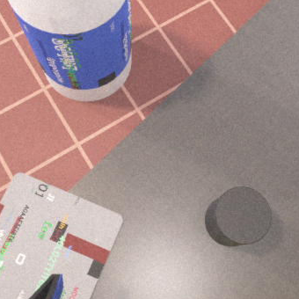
**At what distance from the camera does the card at (18, 265) appear?
A) 18 centimeters
B) 40 centimeters**
A

**what depth is the cylinder at (238, 217) at
A) 9 centimeters
B) 5 centimeters
C) 29 centimeters
D) 17 centimeters**
D

**From the viewpoint of this shot, is the surface at (172, 148) under 9 centimeters away?
A) No
B) Yes**
A

**Need depth of the surface at (244, 10) from the camera.
A) 22 centimeters
B) 14 centimeters**
A

